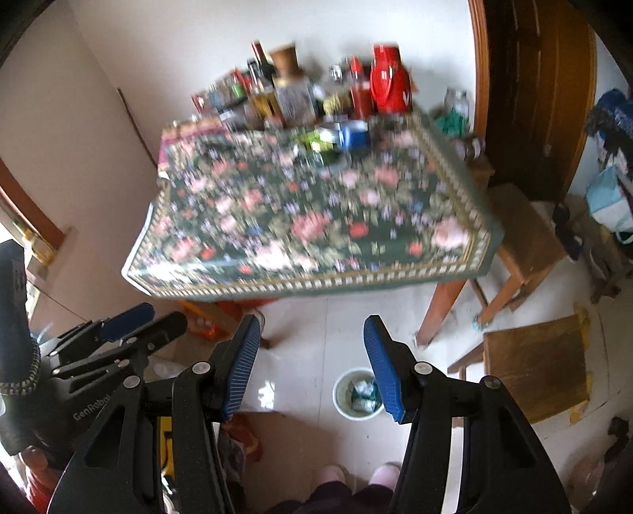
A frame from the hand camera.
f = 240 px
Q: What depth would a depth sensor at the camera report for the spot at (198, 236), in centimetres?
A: 44.6
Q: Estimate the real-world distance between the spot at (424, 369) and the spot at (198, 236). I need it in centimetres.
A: 46.4
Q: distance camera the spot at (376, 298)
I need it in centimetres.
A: 103.2
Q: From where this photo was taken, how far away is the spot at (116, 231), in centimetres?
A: 79.3
